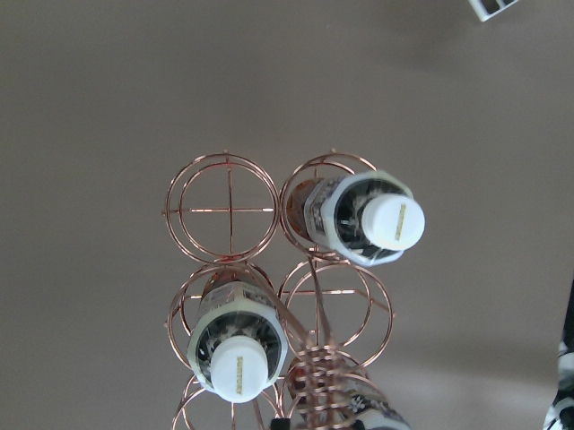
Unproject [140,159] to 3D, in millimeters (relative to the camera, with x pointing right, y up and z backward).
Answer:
(-192, 76, -544)

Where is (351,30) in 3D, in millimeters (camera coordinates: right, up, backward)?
(83, 246, -547)

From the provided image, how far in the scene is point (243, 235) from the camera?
1.804ft

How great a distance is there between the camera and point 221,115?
0.546 metres

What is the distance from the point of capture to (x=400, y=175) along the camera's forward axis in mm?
553

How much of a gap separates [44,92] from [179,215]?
236mm

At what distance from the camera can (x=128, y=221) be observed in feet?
1.789

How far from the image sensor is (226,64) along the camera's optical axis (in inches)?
21.42

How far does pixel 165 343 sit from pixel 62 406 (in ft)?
0.525

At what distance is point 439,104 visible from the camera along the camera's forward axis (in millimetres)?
552

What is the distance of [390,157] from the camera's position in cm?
55.2

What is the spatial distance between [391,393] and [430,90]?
40.7cm

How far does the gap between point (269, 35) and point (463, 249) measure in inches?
15.02

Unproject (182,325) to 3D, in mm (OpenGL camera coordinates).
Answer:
(-138, -142, -547)

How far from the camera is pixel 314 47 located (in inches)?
21.51

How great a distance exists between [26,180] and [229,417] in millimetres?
409

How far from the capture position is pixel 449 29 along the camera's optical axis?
0.543 meters

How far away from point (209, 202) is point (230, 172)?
0.049 meters
